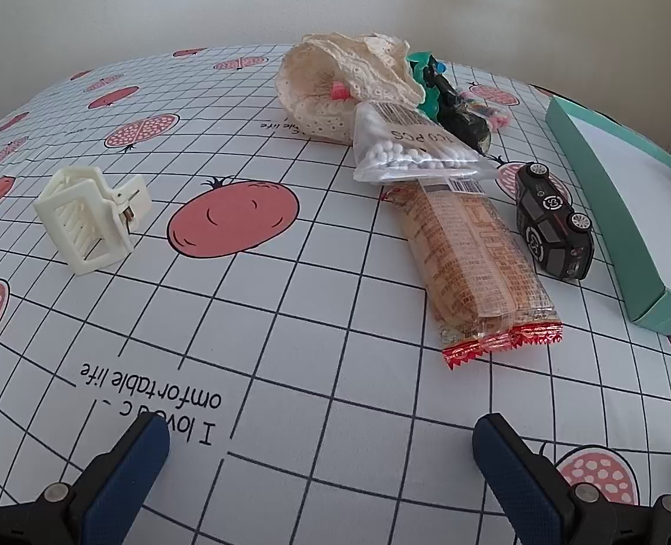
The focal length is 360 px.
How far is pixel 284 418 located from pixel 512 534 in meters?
0.083

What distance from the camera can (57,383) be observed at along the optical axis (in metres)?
0.104

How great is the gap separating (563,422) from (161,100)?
0.391 m

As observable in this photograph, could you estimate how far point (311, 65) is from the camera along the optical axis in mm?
227

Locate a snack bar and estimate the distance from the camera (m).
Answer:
[481, 263], 0.130 m

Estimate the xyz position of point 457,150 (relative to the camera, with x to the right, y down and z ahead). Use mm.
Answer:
(66, -67, 179)

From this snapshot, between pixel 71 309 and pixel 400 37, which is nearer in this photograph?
pixel 71 309

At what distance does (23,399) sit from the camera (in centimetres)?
9.7

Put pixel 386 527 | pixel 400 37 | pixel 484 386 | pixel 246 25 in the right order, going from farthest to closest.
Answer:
1. pixel 246 25
2. pixel 400 37
3. pixel 484 386
4. pixel 386 527

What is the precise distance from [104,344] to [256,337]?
0.205 ft

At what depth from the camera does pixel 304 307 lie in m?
0.132

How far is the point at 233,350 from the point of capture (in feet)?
0.389

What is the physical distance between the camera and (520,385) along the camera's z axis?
11.2 centimetres

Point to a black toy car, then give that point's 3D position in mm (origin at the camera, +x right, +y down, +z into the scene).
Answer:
[552, 222], at (105, -27, 151)

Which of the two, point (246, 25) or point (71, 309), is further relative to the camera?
point (246, 25)

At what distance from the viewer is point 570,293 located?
0.471 ft

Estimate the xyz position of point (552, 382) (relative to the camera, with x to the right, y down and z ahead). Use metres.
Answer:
(0.082, 0.039, 0.113)

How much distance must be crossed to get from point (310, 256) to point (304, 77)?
0.156 meters

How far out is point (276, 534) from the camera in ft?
0.260

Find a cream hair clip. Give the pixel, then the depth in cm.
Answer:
(93,217), 13.6 cm
